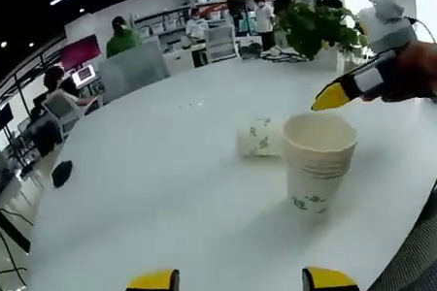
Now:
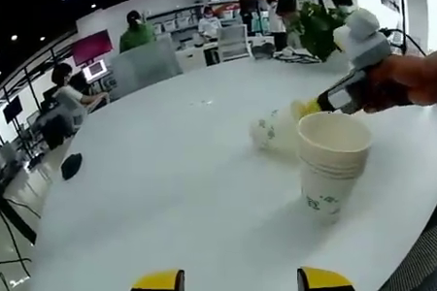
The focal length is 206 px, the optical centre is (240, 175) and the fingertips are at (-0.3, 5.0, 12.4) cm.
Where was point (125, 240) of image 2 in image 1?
[118, 243]
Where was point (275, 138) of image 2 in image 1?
[267, 147]
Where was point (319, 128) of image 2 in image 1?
[302, 129]
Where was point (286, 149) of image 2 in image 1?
[274, 154]
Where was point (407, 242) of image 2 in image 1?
[398, 237]
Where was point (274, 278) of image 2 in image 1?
[265, 279]
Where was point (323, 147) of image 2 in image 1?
[307, 148]
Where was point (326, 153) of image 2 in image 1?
[310, 154]
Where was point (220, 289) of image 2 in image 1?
[213, 290]
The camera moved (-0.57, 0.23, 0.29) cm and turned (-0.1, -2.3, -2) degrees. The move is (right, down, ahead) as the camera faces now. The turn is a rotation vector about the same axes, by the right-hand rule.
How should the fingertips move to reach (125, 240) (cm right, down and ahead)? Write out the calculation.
In image 1: (118, 243)
Lens distortion: too large to triangulate
Depth by eye ≈ 24.6 cm
Right of the camera ≈ -16.1 cm
Down from the camera ≈ 9.0 cm
Offset = (right, down, depth) - fingertips = (-16.1, 9.0, 24.6) - (-0.3, 5.0, 12.4) = (-15.8, 4.0, 12.2) cm
Would closing now pinch that exact spot? no
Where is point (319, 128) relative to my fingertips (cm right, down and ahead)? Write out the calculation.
In image 1: (302, 129)
Lens distortion: small
Corrected for the turn = (302, 129) rotated by (0.1, 2.3, 2) degrees = (313, 130)
Shift in x = 313 - 319 = -6 px, too small to triangulate
Depth by eye ≈ 20.2 cm
Right of the camera ≈ 8.3 cm
Down from the camera ≈ -5.0 cm
Offset = (right, down, depth) - fingertips = (8.3, -5.0, 20.2) - (-0.3, 5.0, 12.4) = (8.6, -10.0, 7.8) cm
Would closing now pinch that exact spot? no
